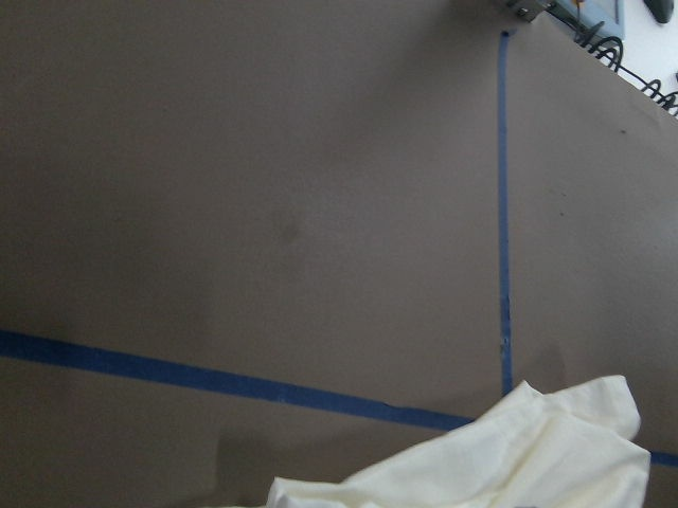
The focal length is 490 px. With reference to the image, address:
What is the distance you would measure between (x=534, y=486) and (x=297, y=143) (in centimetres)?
25.8

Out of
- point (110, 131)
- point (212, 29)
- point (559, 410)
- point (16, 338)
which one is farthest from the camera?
point (559, 410)

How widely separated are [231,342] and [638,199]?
45.7 cm

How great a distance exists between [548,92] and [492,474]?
0.35 m

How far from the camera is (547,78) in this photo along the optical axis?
18.61 inches

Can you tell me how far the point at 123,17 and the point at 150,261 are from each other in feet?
0.44

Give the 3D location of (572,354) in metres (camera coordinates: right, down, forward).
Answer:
(0.184, 0.077, 0.388)

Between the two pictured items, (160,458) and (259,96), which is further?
(259,96)

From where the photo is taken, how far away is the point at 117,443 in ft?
0.69

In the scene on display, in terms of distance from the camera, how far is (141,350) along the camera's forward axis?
0.23m

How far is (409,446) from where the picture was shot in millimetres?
288

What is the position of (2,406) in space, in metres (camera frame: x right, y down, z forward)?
(-0.134, 0.060, 0.194)

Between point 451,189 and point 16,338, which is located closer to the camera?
point 16,338

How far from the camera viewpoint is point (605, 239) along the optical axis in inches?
17.93

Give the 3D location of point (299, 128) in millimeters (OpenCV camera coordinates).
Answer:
(-25, -79, 304)

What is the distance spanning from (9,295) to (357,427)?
7.12 inches

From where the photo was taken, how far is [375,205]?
321 mm

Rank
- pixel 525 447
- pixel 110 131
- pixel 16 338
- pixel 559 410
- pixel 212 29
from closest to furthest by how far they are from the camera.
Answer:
pixel 16 338 < pixel 110 131 < pixel 212 29 < pixel 525 447 < pixel 559 410

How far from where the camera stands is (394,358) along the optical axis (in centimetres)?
29.9

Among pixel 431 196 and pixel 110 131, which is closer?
pixel 110 131

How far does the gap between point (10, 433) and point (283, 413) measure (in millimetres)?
118

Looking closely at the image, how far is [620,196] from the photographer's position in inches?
19.27

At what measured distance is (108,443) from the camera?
210 millimetres
